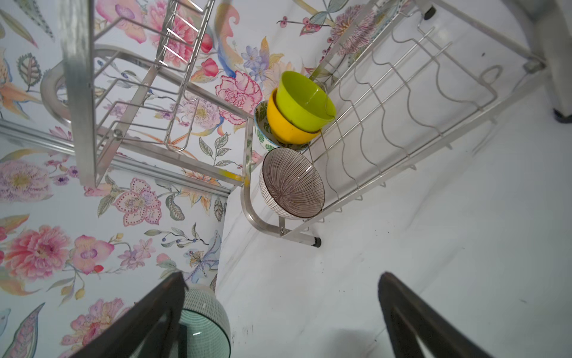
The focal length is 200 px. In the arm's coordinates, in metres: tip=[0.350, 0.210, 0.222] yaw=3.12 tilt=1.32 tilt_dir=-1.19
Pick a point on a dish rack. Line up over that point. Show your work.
Dish rack: at (360, 134)
Where the gripper would land: (459, 303)
Gap right in the picture ≈ -0.036 m
Gap up in the picture ≈ 0.237 m
Picture right, in the arm's axes = (cos(yaw), sin(yaw)) = (cos(3.12), sin(3.12)) = (-1.000, 0.022)
Picture up, in the arm's axes = (-sin(yaw), cos(yaw)) = (-0.022, -1.000)
Move = gap right × picture right + gap up × picture up = -0.036 × (-1.000, 0.022) + 0.237 × (-0.022, -1.000) = (0.031, -0.238) m
Goal = tip + move = (0.350, 0.210) + (0.031, -0.238) = (0.381, -0.028) m
Length of the move = √(0.031² + (-0.238)²) = 0.240 m
Lined up before moving (within 0.02 m)? 0.240 ≥ 0.02, so no
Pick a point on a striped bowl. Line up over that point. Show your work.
Striped bowl: at (293, 190)
Where the gripper would land: (459, 303)
Gap right in the picture ≈ -0.142 m
Gap up in the picture ≈ 0.160 m
Picture right, in the arm's axes = (cos(yaw), sin(yaw)) = (cos(3.12), sin(3.12)) = (-1.000, 0.022)
Picture up, in the arm's axes = (-sin(yaw), cos(yaw)) = (-0.022, -1.000)
Move = gap right × picture right + gap up × picture up = -0.142 × (-1.000, 0.022) + 0.160 × (-0.022, -1.000) = (0.138, -0.163) m
Goal = tip + move = (0.350, 0.210) + (0.138, -0.163) = (0.488, 0.047) m
Length of the move = √(0.138² + (-0.163)²) = 0.214 m
Lined up before moving (within 0.02 m)? 0.214 ≥ 0.02, so no
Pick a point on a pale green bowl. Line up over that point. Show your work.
Pale green bowl: at (308, 98)
Where the gripper would land: (459, 303)
Gap right in the picture ≈ -0.070 m
Gap up in the picture ≈ 0.311 m
Picture right, in the arm's axes = (cos(yaw), sin(yaw)) = (cos(3.12), sin(3.12)) = (-1.000, 0.022)
Picture up, in the arm's axes = (-sin(yaw), cos(yaw)) = (-0.022, -1.000)
Move = gap right × picture right + gap up × picture up = -0.070 × (-1.000, 0.022) + 0.311 × (-0.022, -1.000) = (0.063, -0.313) m
Goal = tip + move = (0.350, 0.210) + (0.063, -0.313) = (0.413, -0.103) m
Length of the move = √(0.063² + (-0.313)²) = 0.319 m
Lined up before moving (within 0.02 m)? 0.319 ≥ 0.02, so no
